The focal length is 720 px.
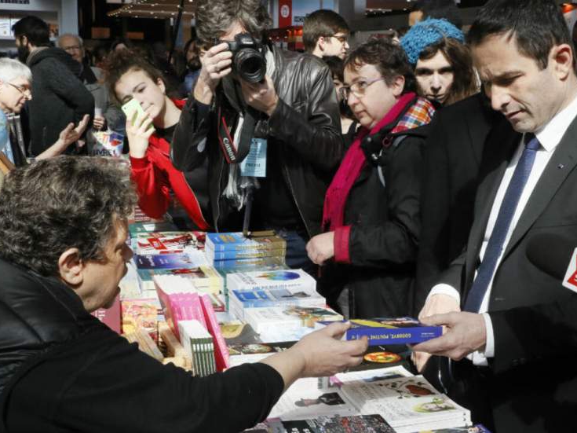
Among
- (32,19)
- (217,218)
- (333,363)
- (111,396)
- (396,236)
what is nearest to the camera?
(111,396)

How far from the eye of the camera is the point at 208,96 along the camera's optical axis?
2929 millimetres

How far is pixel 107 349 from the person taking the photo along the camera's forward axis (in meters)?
1.38

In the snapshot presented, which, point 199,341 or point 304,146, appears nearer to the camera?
point 199,341

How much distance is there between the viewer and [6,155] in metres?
3.39

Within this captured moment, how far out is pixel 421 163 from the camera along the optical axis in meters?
2.59

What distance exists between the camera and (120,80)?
355 centimetres

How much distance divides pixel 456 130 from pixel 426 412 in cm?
103

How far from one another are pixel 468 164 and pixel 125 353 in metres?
1.39

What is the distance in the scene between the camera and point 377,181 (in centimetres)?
272

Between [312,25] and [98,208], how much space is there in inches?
156

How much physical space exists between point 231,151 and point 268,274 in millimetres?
563

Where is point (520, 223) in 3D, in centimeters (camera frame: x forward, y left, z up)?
(181, -58, -2)

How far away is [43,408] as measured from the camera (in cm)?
129

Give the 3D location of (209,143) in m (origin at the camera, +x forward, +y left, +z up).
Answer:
(3.12, 0.34, 0.32)

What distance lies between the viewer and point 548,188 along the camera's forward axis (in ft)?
5.87

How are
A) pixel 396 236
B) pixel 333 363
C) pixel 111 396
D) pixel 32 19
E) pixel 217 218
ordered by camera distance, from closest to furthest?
pixel 111 396, pixel 333 363, pixel 396 236, pixel 217 218, pixel 32 19

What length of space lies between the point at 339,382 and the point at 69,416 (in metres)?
0.82

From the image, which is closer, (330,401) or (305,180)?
(330,401)

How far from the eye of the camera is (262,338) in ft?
7.22

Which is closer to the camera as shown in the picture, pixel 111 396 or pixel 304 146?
pixel 111 396

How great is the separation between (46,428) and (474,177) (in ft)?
5.14

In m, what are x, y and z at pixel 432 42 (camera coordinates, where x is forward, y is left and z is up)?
(3.02, -0.60, 0.72)
